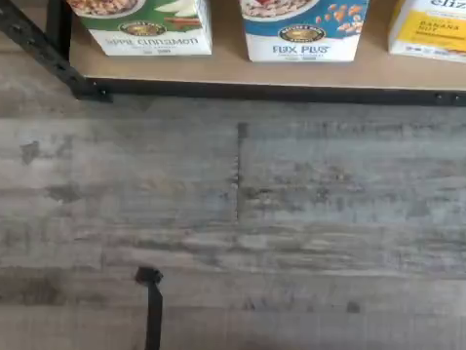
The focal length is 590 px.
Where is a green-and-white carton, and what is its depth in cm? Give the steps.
Position in the image: (131, 21)
Opposite edges: (82, 21), (209, 21)
Span in the image = 209 - 82 = 127 px
Real span ≈ 13.2 cm
Distance = focal length × real span / span in the image = 590 × 13.2 / 127 = 61.3 cm
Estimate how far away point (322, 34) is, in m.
0.63
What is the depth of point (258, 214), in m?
0.78
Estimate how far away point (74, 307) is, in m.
0.78
